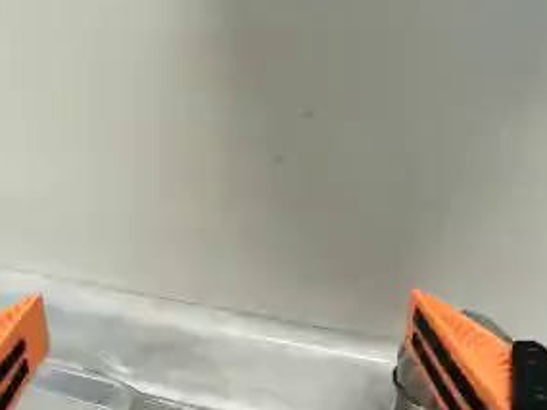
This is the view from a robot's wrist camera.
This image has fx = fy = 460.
camera depth of pixel column 273, row 181: 375 mm
pixel column 407, row 282 camera depth: 395 mm
pixel column 56, row 29 or pixel column 148, row 401 in front: Pixel column 56, row 29
camera-to-pixel column 434, row 35 distance: 310 mm
